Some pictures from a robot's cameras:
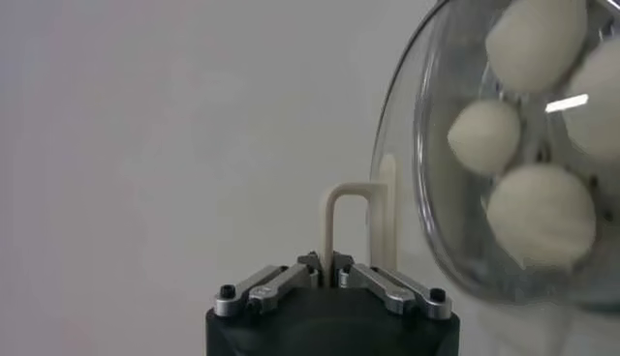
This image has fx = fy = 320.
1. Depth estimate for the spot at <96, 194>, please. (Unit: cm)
55.7 centimeters from the camera.
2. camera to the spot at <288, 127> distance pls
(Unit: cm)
56.8 centimeters from the camera.
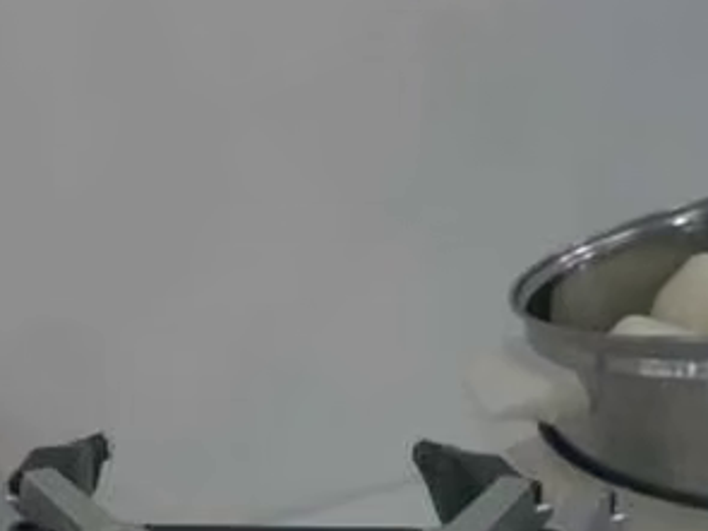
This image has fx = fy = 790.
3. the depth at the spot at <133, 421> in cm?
Somewhere near 73.9 centimeters.
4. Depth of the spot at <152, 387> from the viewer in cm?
It's about 73.6 centimeters away.
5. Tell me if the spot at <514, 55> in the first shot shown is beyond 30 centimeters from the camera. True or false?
False
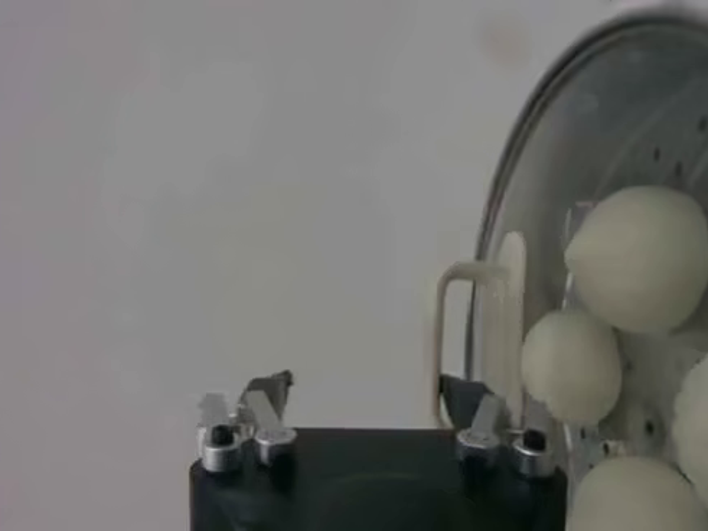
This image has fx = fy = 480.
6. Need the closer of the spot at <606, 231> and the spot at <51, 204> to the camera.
The spot at <606, 231> is closer to the camera.
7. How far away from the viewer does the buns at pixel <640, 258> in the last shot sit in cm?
The buns at pixel <640, 258> in the last shot sits about 22.5 centimeters away.
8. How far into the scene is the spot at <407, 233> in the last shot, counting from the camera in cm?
Its depth is about 57.2 centimeters.
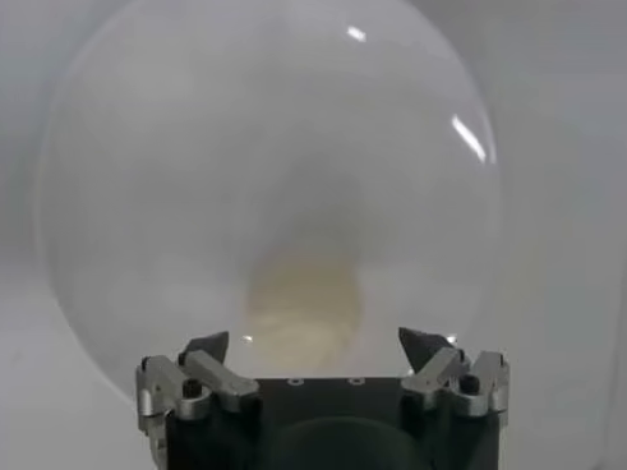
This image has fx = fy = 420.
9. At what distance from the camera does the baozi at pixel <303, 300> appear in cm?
Roughly 29.7 centimeters.
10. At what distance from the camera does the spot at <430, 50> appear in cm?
Roughly 29.3 centimeters from the viewpoint.
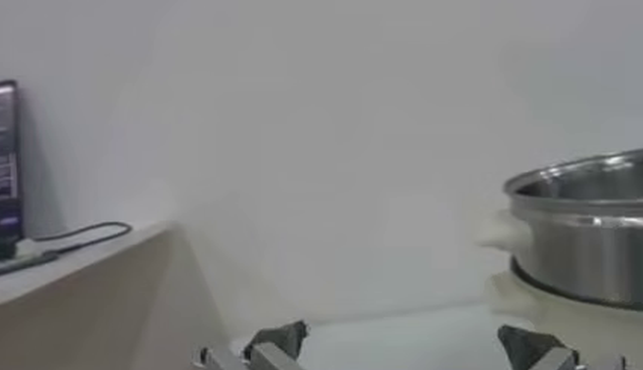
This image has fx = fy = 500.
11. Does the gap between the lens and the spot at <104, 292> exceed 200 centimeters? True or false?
False
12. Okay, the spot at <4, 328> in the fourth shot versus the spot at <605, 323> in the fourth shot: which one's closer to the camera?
The nearer one is the spot at <4, 328> in the fourth shot.
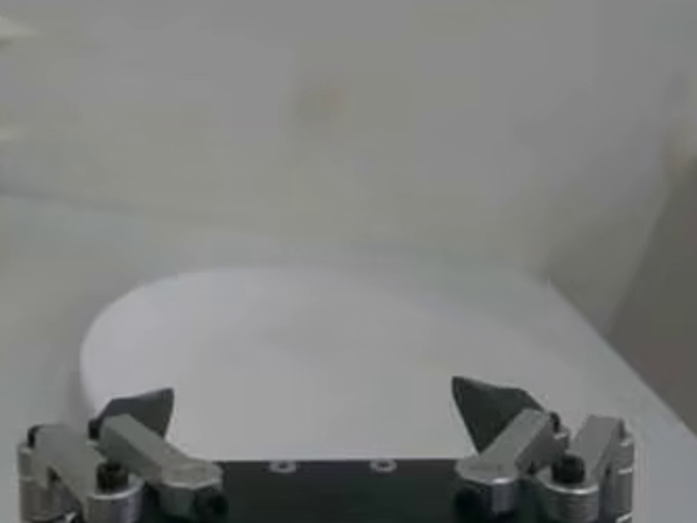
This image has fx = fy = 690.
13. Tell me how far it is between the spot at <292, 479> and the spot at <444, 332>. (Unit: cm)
Looks like 35.5 centimeters.
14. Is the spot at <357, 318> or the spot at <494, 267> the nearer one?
The spot at <357, 318>, I think.
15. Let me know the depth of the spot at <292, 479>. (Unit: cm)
About 16.1 centimeters.
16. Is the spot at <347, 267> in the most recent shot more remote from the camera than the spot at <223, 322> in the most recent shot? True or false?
True
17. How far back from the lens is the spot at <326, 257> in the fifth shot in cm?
The spot at <326, 257> in the fifth shot sits about 78.6 centimeters away.
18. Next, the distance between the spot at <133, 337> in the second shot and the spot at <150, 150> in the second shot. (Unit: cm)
Approximately 17.7 centimeters.
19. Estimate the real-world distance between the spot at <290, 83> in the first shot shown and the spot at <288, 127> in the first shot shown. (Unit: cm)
7.9 centimeters
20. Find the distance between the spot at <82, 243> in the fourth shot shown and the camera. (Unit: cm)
Maybe 24.5 centimeters.
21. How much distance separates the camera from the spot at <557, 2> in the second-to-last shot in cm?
The spot at <557, 2> in the second-to-last shot sits about 68.2 centimeters away.
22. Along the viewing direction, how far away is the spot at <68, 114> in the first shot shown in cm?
Looks like 55.3 centimeters.
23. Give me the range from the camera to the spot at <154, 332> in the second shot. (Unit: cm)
It's roughly 73.0 centimeters from the lens.
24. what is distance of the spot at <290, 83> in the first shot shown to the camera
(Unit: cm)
It's roughly 57.2 centimeters from the lens.
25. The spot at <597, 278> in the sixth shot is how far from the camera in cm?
Maybe 78.5 centimeters.
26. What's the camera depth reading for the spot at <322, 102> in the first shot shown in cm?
Maybe 56.8 centimeters.
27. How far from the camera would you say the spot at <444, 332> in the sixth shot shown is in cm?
Approximately 50.7 centimeters.
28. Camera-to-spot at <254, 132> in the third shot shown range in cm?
Depth: 58.2 centimeters.
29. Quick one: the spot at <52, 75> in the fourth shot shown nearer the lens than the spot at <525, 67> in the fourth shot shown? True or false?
True
